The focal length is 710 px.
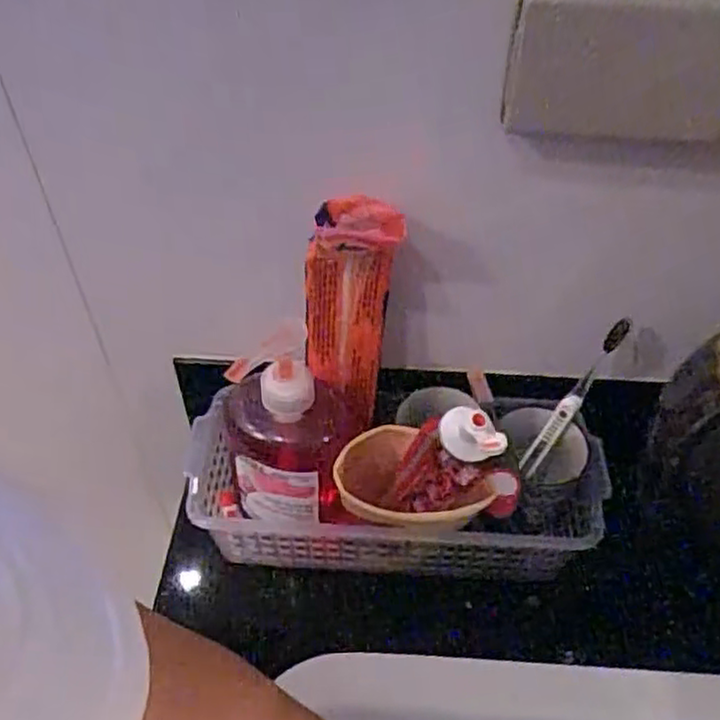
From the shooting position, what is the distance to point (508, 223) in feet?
1.53

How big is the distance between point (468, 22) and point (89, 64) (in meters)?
0.20

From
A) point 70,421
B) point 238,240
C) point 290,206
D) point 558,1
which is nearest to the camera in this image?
point 558,1

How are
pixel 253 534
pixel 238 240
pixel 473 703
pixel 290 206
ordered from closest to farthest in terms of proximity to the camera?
pixel 473 703, pixel 290 206, pixel 238 240, pixel 253 534

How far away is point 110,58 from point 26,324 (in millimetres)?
329

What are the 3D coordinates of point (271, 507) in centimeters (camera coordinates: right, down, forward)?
(-6.5, 10.9, 52.7)

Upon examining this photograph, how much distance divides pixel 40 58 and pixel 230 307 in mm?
216

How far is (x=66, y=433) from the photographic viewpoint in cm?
68.7

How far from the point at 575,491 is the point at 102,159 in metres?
0.38

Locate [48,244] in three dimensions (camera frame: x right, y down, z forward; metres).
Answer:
(-0.228, -0.085, 0.521)

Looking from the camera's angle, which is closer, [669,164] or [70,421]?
[669,164]

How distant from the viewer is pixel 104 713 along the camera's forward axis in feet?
0.78

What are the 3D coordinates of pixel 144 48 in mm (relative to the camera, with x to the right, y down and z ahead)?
(-93, -135, 308)

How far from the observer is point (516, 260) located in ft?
1.62

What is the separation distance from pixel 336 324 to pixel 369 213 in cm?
10.7

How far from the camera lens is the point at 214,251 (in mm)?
492

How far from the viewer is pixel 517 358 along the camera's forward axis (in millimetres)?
550

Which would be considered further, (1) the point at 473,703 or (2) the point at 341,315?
(2) the point at 341,315

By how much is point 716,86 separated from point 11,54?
0.38m

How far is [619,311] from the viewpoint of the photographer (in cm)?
51.4

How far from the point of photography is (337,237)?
438 millimetres

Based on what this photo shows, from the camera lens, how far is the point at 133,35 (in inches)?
12.03
